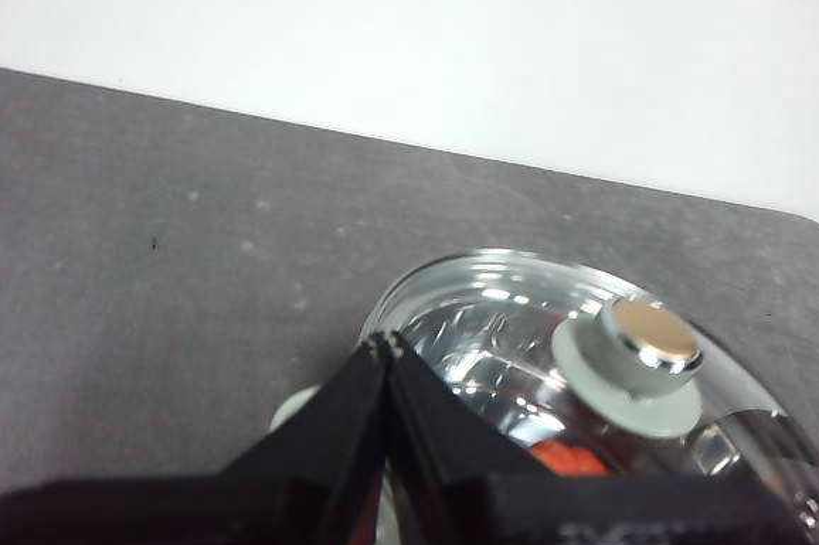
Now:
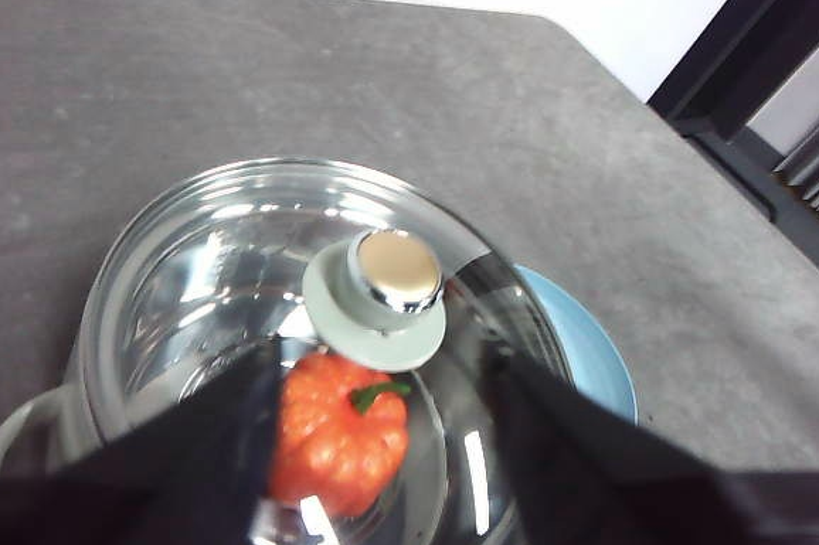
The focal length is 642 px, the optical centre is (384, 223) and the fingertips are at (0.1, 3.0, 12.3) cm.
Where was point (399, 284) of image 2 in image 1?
[653, 342]
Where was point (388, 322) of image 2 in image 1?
[640, 379]
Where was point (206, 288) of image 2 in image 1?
[452, 370]
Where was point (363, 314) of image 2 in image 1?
[614, 369]
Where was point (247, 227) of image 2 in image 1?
[497, 317]
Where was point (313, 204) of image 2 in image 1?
[559, 305]
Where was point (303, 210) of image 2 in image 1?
[549, 309]
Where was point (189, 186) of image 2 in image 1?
[452, 259]
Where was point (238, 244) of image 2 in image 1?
[484, 336]
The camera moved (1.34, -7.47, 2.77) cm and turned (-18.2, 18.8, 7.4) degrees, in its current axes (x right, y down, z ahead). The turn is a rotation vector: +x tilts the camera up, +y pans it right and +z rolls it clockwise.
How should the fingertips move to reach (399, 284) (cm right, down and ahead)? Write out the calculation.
Match in image 1: (653, 342)
Lens distortion: small
Corrected for the turn = (653, 342) rotated by (18.2, -18.8, -7.4) degrees = (426, 114)
Disparity in y = 114 - 284 = -170 px
Pixels from centre = 114 - 223 = -109 px
Depth = (focal length · move down - pixels from centre · move ahead) / disparity = (642 · (-7.47) - (-109) · 2.77) / (-170) = (-4795.74 - (-301.93)) / (-170) = -4493.81 / (-170) = 26.4 cm
Right of the camera = (x - centre x) · depth / focal length = (399 - 384) · 26.4 / 642 = 0.6 cm
Down from the camera = (y - centre y) · depth / focal length = (284 - 223) · 26.4 / 642 = 2.5 cm
Offset = (right, down, depth) - fingertips = (0.6, 2.5, 26.4) - (0.1, 3.0, 12.3) = (0.5, -0.5, 14.1) cm
Between the fingers? no
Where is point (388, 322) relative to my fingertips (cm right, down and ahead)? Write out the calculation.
Match in image 1: (640, 379)
Lens distortion: small
Corrected for the turn = (640, 379) rotated by (18.2, -18.8, -7.4) degrees = (417, 149)
Disparity in y = 149 - 322 = -173 px
Pixels from centre = 149 - 223 = -74 px
Depth = (focal length · move down - pixels from centre · move ahead) / disparity = (642 · (-7.47) - (-74) · 2.77) / (-173) = (-4795.74 - (-204.98)) / (-173) = -4590.76 / (-173) = 26.5 cm
Right of the camera = (x - centre x) · depth / focal length = (388 - 384) · 26.5 / 642 = 0.2 cm
Down from the camera = (y - centre y) · depth / focal length = (322 - 223) · 26.5 / 642 = 4.1 cm
Offset = (right, down, depth) - fingertips = (0.2, 4.1, 26.5) - (0.1, 3.0, 12.3) = (0.1, 1.1, 14.2) cm
Between the fingers? no
